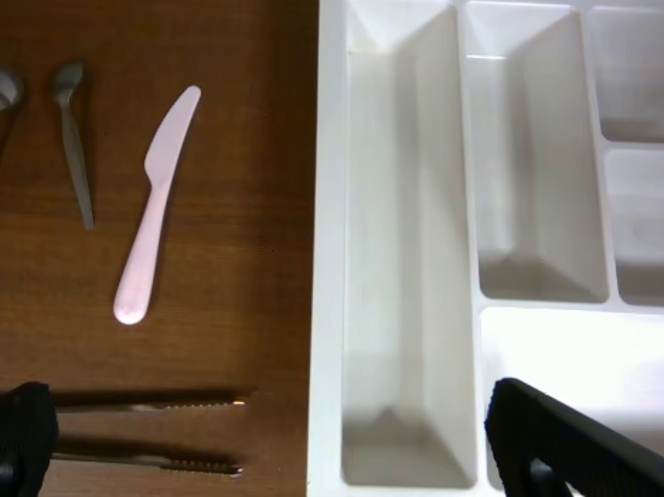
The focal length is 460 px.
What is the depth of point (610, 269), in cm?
26.4
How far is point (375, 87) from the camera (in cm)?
33.6
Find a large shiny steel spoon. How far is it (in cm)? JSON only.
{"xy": [0, 91], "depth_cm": 32.3}
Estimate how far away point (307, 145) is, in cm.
32.8
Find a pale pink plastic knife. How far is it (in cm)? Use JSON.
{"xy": [136, 283], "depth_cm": 30.0}
